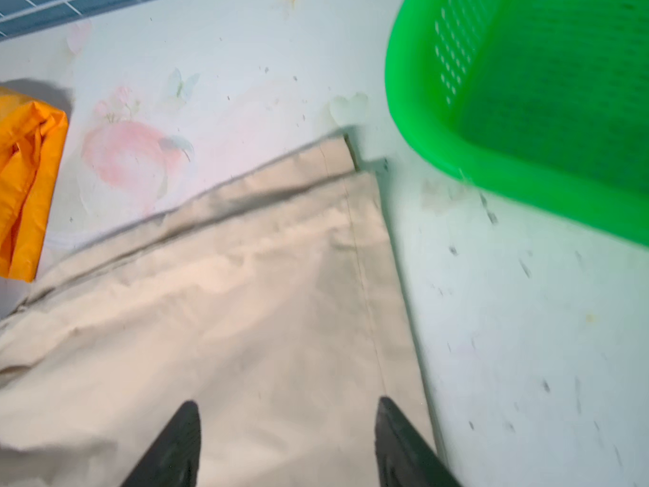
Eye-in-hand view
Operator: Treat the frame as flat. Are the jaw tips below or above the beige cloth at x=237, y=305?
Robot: below
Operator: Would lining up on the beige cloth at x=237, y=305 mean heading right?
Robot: no
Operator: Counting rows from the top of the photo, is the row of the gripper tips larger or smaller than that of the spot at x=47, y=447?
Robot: smaller
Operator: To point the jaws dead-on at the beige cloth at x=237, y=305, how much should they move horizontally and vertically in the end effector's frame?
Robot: 0.03 m to the left; 0.10 m down
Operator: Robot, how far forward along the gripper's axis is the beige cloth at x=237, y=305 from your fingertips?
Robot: about 0.17 m
